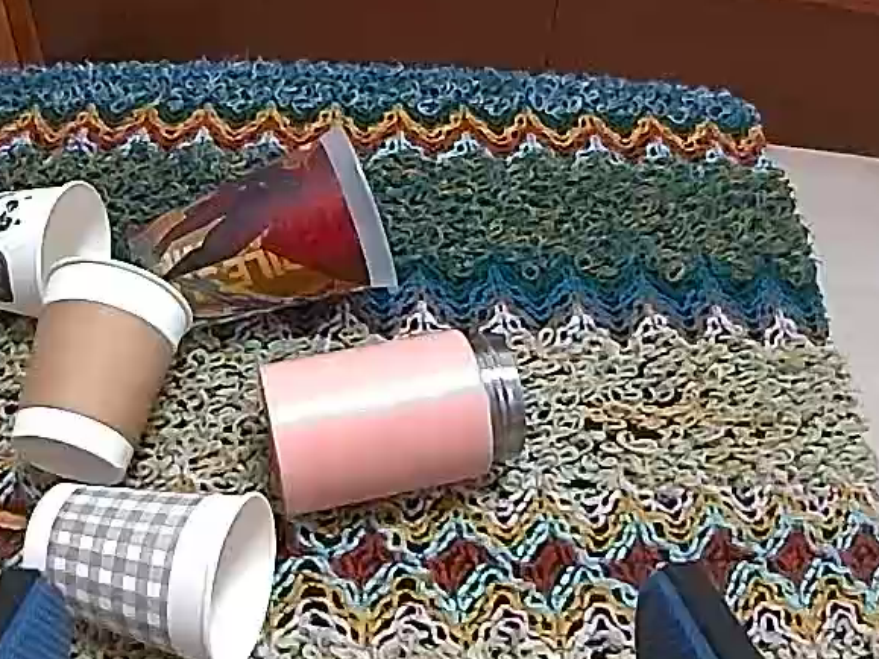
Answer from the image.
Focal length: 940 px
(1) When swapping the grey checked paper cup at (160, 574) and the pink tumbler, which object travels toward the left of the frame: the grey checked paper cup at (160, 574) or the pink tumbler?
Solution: The pink tumbler.
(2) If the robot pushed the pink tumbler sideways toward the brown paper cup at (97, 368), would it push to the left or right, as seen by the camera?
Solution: Left.
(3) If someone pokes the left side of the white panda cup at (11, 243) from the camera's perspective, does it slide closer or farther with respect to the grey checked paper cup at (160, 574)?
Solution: Closer.
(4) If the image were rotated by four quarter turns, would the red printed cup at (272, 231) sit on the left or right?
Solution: Left.
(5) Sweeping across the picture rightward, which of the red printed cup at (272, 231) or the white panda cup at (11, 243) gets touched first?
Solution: The white panda cup.
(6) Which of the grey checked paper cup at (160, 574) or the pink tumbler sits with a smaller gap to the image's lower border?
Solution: The grey checked paper cup.
